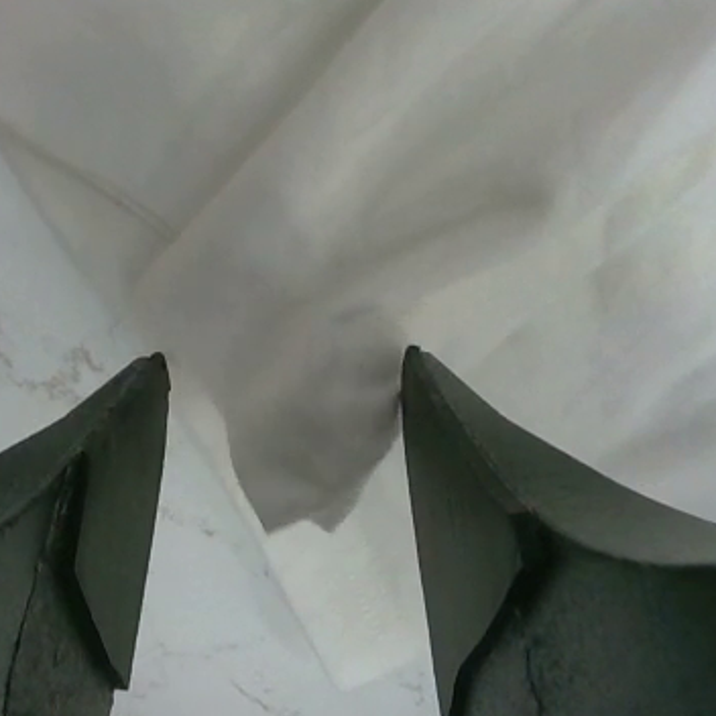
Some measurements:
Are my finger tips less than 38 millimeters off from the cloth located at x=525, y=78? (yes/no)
No
